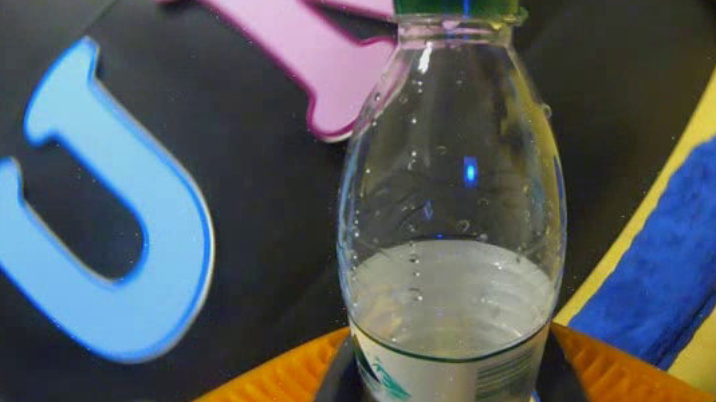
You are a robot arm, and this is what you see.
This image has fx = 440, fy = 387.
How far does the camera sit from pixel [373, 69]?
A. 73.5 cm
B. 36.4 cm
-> B
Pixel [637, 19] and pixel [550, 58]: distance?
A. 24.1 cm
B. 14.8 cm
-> B
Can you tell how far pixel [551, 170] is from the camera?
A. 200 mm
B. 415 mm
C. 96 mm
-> C
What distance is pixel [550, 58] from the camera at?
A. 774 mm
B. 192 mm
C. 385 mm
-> C
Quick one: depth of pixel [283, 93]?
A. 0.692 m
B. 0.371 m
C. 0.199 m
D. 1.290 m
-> B
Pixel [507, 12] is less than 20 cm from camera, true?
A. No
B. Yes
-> B
